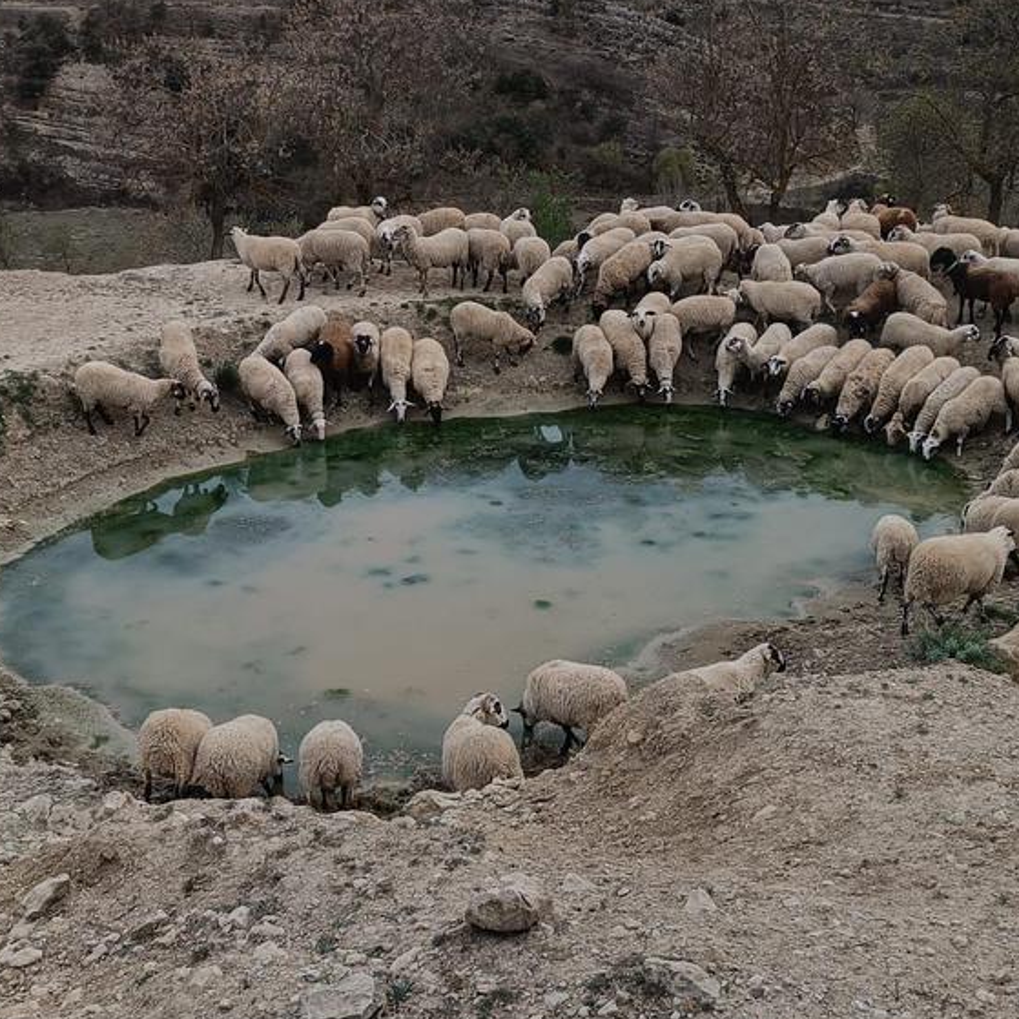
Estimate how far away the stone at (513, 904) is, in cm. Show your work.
Edge pixels: (466, 905), (553, 905)
Actual size ≈ 41.6 cm
Apparent size = 553 - 466 = 87 px
Focal length ≈ 1270 px
Depth = focal length × actual size / apparent size = 1270 × 41.6 / 87 = 607.3 cm
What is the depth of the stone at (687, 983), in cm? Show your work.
Edge pixels: (643, 969), (721, 993)
Actual size ≈ 36.5 cm
Apparent size = √((721 - 643)² + (993 - 969)²) = 82 px
Depth = focal length × actual size / apparent size = 1270 × 36.5 / 82 = 565.3 cm
